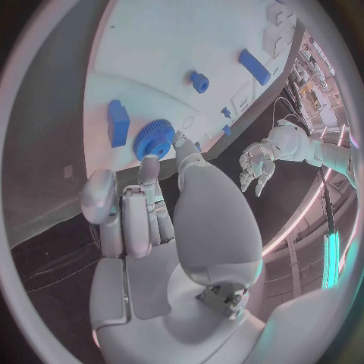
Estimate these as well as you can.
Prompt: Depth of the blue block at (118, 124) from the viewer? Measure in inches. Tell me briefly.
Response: Roughly 2.2 inches from the viewpoint.

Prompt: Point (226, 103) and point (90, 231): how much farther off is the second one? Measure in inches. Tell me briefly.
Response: About 11.6 inches further away.

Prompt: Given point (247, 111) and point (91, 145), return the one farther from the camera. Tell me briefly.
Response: Point (247, 111), by depth.

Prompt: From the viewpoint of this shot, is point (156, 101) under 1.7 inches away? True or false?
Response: False.

